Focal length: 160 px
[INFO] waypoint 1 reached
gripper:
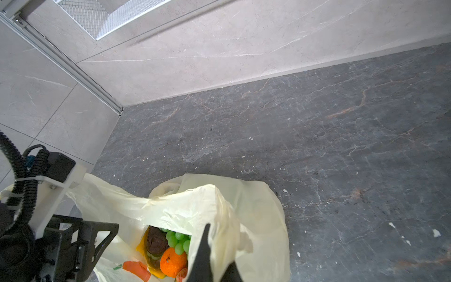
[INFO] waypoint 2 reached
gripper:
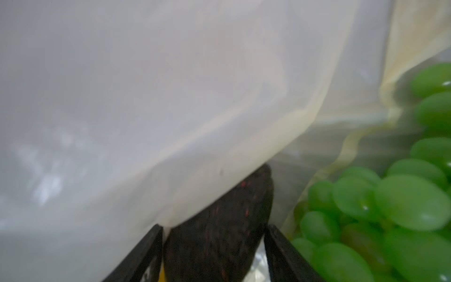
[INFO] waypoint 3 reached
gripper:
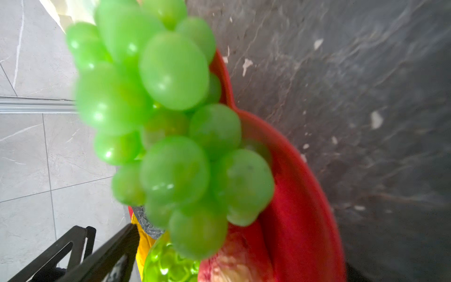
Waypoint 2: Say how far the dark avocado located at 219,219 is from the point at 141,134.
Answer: 12.5 centimeters
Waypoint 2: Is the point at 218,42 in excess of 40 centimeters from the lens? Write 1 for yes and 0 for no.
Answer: 0
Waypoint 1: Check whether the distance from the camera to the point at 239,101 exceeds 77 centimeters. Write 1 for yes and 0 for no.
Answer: 0
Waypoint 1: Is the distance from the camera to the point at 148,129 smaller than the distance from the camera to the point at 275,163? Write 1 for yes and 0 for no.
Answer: 0
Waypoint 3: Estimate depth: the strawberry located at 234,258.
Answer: 8.7 centimeters
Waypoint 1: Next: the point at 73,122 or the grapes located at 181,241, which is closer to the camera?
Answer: the grapes located at 181,241
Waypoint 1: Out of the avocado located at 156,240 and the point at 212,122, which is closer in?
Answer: the avocado located at 156,240
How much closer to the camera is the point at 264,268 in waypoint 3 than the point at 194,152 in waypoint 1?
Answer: 39.3 centimeters
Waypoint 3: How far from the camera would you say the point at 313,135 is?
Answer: 9.1 centimeters
